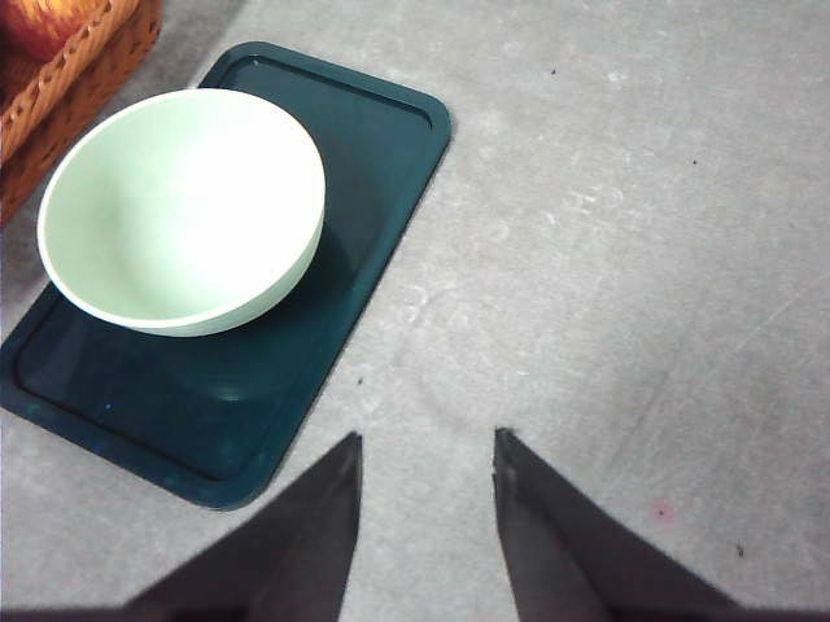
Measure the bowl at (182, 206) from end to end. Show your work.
True size ≈ 13.2 cm
Edge pixels: (39, 212), (323, 212)
Apparent size = 323 − 39 = 284 px
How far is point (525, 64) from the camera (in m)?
0.389
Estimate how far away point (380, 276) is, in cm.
32.8
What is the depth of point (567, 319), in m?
0.317
